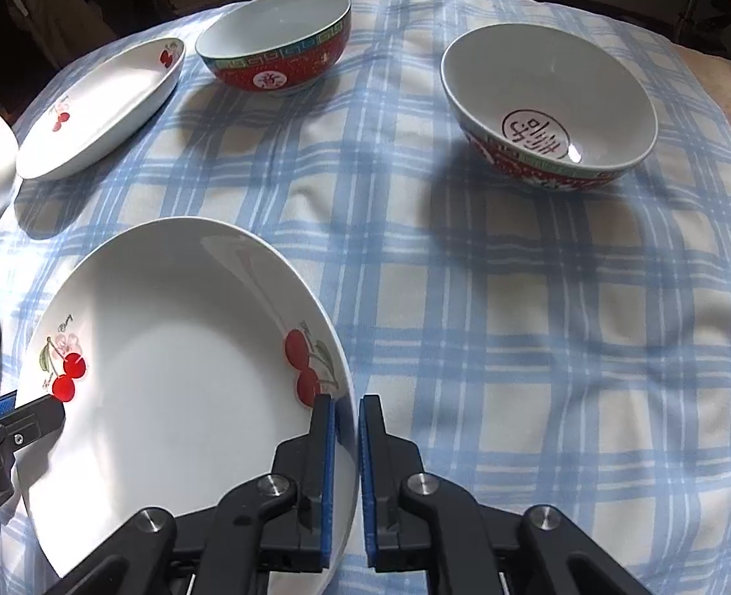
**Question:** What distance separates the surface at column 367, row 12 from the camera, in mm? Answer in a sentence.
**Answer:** I'd say 286mm.

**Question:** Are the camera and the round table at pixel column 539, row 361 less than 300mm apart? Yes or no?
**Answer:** yes

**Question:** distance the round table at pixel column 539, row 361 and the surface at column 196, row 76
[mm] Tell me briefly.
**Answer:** roughly 320mm

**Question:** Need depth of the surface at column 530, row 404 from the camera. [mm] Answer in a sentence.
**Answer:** I'd estimate 153mm.

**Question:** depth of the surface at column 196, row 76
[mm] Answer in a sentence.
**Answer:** That's 271mm.

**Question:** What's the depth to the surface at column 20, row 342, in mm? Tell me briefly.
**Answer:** About 201mm from the camera.

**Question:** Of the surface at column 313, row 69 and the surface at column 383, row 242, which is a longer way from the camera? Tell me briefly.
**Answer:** Probably the surface at column 313, row 69.

